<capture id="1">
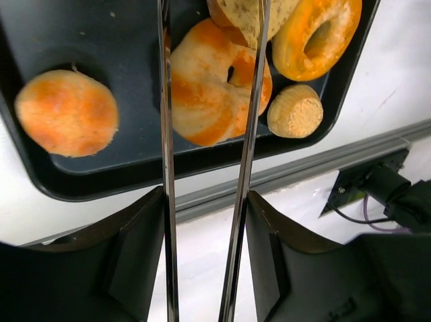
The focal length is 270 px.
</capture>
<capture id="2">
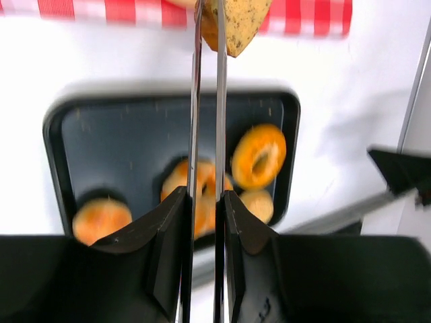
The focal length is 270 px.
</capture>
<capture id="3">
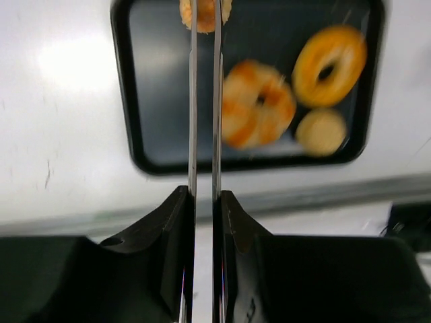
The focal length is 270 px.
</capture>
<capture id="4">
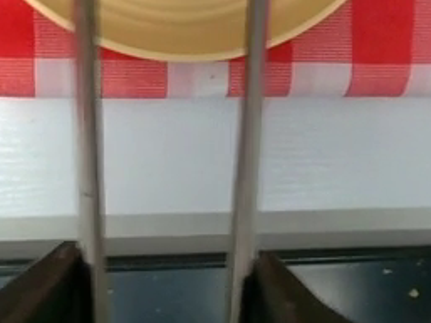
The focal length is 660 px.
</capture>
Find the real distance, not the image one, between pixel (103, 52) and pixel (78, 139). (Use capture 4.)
4.2 centimeters

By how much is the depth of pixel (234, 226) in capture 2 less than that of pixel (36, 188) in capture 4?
21.0 centimeters

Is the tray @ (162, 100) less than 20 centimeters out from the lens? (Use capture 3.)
no

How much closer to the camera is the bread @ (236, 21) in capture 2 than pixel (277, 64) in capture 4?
10.2 centimeters

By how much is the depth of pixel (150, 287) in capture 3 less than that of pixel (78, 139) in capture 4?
23.6 centimeters

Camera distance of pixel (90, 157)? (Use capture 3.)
37.2 centimeters

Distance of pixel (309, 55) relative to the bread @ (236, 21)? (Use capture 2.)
25.6 centimeters

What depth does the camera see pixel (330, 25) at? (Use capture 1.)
24.7 centimeters

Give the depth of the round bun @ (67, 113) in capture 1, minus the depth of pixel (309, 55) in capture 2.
-22.9 centimeters

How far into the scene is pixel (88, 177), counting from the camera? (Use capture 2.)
31.0 centimeters

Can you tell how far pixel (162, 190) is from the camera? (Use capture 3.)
40.2 centimeters

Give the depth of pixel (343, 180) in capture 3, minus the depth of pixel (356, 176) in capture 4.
9.6 centimeters

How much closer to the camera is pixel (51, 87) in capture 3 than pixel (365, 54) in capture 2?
13.4 centimeters

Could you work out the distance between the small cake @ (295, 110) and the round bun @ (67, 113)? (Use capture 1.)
21.1 centimeters

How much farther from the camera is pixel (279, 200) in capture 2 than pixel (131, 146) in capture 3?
11.5 centimeters

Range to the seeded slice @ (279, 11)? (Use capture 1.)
20.6 centimeters

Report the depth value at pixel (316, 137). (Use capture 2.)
47.8 centimeters

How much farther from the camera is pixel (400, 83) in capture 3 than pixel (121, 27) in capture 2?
10.8 centimeters

